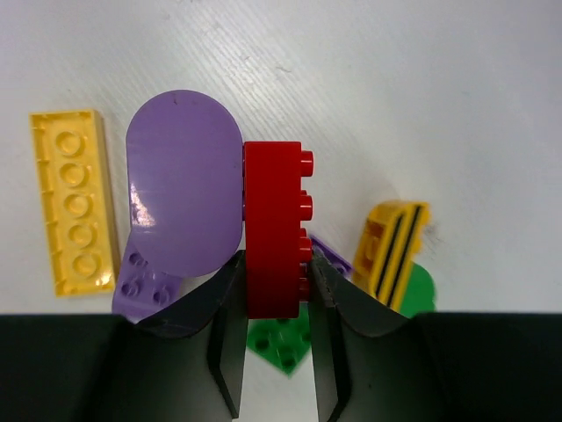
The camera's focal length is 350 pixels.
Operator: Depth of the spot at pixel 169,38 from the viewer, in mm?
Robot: 183 millimetres.
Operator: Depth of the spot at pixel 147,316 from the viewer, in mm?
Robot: 176 millimetres.
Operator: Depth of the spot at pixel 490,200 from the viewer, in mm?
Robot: 212 millimetres.
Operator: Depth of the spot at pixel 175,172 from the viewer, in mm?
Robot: 113 millimetres.
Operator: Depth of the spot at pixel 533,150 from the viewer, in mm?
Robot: 212 millimetres.
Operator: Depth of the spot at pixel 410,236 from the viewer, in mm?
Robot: 176 millimetres.
